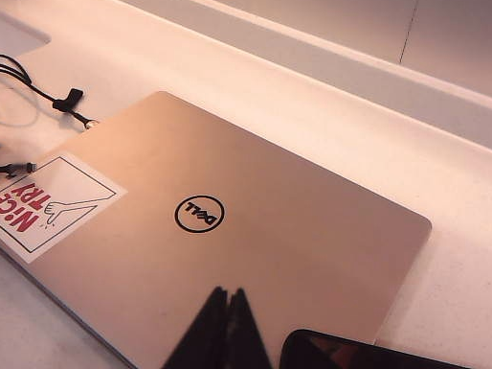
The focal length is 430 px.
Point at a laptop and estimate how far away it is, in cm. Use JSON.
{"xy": [167, 205], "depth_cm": 36.3}
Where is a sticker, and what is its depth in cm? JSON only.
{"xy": [33, 210], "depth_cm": 35.0}
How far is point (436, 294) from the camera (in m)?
0.339
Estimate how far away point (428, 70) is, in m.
0.495
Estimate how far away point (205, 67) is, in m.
0.585
